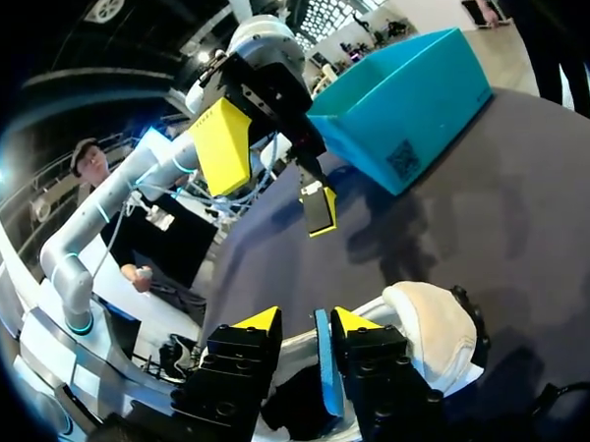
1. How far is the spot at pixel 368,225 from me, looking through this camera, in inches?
I'd say 11.4 inches.
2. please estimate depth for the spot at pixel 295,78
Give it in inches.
5.5 inches.
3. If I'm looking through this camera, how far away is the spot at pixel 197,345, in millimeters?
Around 1773 millimeters.
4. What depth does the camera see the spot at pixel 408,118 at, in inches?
It's roughly 8.3 inches from the lens.
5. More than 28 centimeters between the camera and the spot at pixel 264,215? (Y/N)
Y
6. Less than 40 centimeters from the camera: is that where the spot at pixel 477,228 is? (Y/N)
Y
